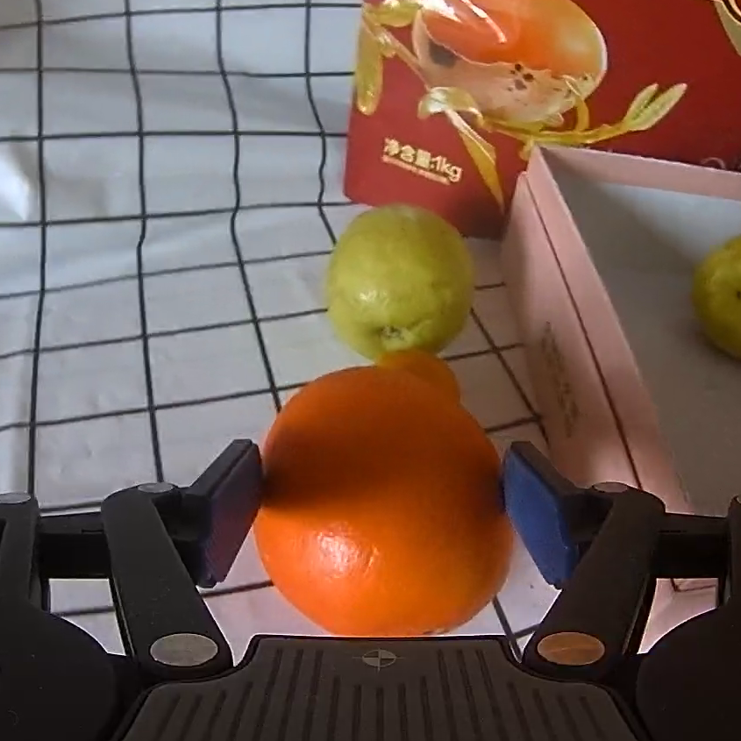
Question: Suppose another picture is butted against this photo's left edge. Is the pink box near (x=639, y=401) nearer that shared border than the opposite edge?
Answer: no

Question: Should someone behind the camera, looking the same way, grab the pink box near (x=639, y=401) with their left or right hand if they want to reach across their body?
Answer: left

